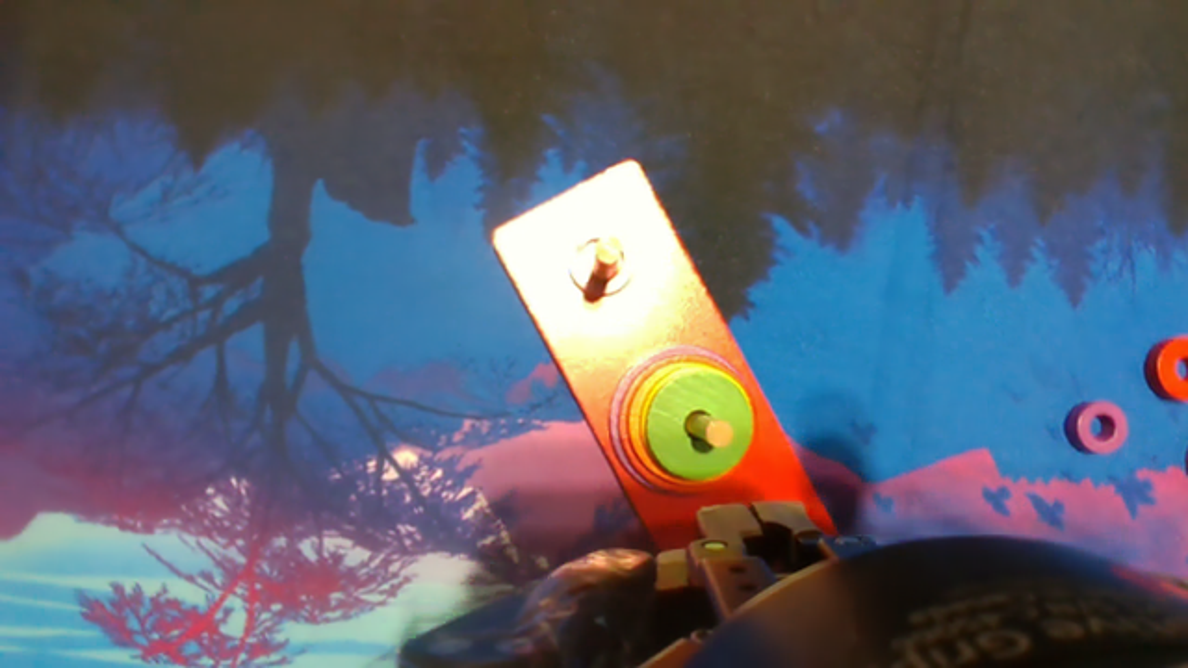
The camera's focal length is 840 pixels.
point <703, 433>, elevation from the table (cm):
5
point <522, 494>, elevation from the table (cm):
0
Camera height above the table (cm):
30
